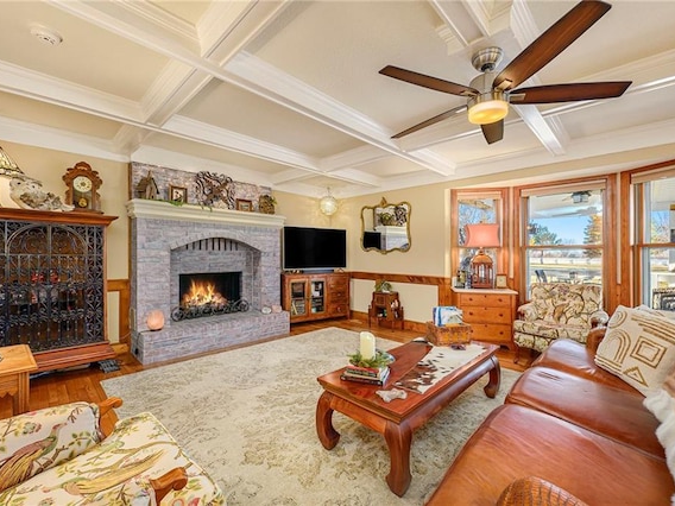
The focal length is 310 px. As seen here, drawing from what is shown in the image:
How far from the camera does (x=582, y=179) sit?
3.75 m

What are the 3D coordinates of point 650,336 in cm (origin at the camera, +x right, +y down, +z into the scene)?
(189, 51, 179)

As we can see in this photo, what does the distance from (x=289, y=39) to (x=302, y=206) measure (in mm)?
3962

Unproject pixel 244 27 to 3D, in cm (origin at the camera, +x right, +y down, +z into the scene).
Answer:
(-49, -120, 170)

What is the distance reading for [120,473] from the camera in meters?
1.18

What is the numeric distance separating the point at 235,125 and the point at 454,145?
2.48m

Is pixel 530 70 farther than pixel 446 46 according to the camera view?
No

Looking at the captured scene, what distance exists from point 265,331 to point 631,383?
13.2 feet

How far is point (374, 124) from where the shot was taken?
3084 millimetres

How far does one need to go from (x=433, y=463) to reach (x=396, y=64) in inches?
100

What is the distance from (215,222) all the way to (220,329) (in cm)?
146

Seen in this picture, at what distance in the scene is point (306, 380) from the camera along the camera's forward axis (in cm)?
301

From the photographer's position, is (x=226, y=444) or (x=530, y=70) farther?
(x=226, y=444)

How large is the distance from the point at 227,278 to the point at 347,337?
6.93 feet

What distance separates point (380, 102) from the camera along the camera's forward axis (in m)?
2.66

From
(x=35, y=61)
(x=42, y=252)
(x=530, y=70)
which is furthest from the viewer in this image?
(x=42, y=252)

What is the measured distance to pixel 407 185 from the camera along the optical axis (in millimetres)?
5129

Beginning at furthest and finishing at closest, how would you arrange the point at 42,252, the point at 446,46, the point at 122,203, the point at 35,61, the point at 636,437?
the point at 122,203 → the point at 42,252 → the point at 35,61 → the point at 446,46 → the point at 636,437

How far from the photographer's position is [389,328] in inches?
204

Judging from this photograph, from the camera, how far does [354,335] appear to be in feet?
15.2

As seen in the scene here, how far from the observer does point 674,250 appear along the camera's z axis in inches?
122

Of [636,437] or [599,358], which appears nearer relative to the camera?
[636,437]

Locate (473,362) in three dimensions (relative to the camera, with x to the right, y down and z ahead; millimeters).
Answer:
(975, 783, 2180)
